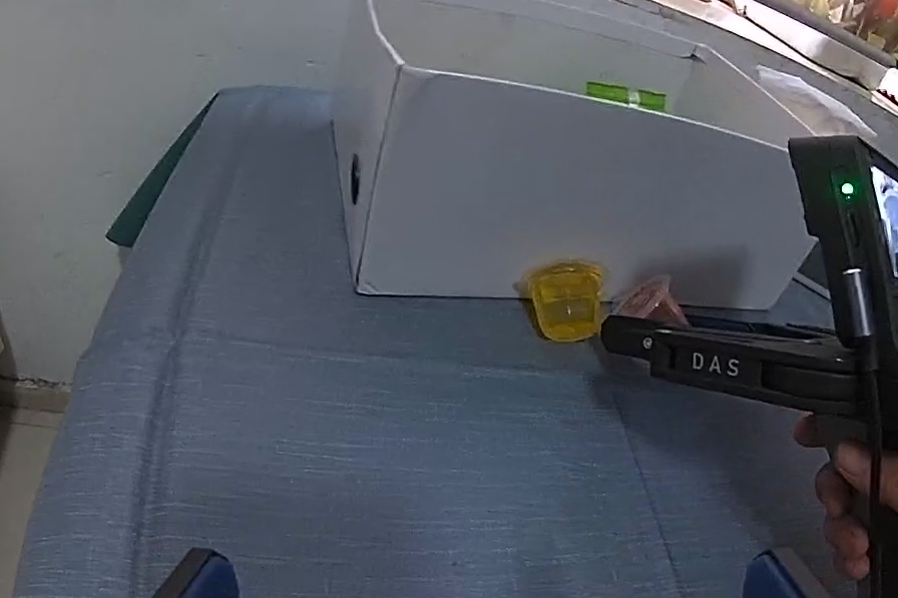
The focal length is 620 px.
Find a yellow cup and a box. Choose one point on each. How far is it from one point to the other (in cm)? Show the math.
Yellow cup: at (567, 304), depth ≈ 30.4 cm
Box: at (557, 203), depth ≈ 28.2 cm
Gap in the image plane ≈ 4.6 cm
Depth gap = 30.4 - 28.2 = 2.2 cm
Total distance = √(gap in the image plane² + depth gap²) = √(4.6² + 2.2²) = 5.1 cm
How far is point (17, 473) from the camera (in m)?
0.72
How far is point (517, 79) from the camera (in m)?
0.43
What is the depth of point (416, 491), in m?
0.23
